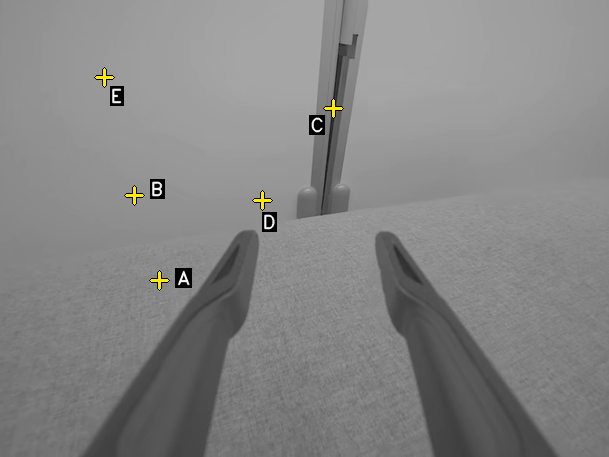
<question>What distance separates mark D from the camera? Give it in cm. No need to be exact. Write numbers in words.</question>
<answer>fifty-nine centimetres</answer>
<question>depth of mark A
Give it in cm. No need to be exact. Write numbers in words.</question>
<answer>twenty-three centimetres</answer>
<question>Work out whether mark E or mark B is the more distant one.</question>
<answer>mark B</answer>
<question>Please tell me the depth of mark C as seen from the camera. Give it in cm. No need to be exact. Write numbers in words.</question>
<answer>fifty-four centimetres</answer>
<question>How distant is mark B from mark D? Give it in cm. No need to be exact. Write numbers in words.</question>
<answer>twenty-one centimetres</answer>
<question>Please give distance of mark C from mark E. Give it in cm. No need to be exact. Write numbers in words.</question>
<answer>thirty-four centimetres</answer>
